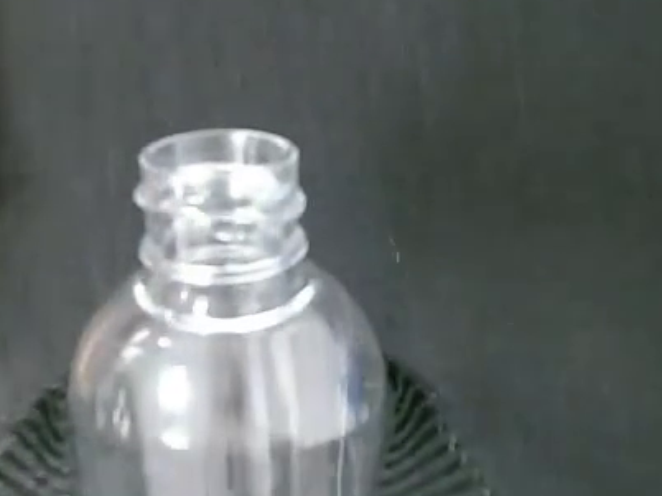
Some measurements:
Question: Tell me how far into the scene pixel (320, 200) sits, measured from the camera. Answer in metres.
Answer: 0.194 m.

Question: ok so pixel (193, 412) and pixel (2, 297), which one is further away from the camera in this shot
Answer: Pixel (2, 297).

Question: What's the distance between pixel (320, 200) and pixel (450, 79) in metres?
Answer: 0.045 m.

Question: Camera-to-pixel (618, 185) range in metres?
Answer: 0.199 m.

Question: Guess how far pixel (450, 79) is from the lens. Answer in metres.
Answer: 0.195 m.

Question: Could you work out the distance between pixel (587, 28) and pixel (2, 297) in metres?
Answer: 0.165 m.

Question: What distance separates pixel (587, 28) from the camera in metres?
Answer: 0.196 m.

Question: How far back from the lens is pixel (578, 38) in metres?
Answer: 0.196 m.

